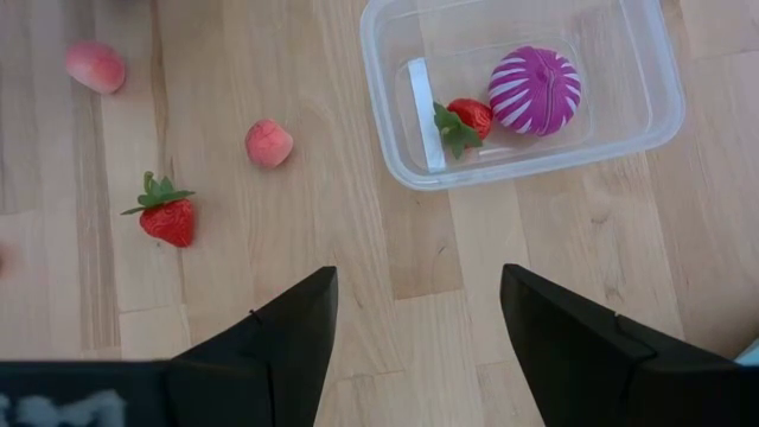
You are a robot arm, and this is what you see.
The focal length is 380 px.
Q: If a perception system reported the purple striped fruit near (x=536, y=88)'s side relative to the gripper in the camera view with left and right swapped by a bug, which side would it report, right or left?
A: left
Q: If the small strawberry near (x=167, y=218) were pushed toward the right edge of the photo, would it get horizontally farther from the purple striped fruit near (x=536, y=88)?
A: no
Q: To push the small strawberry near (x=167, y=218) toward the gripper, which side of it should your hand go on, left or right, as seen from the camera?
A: left
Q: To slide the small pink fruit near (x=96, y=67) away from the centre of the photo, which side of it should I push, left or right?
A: right
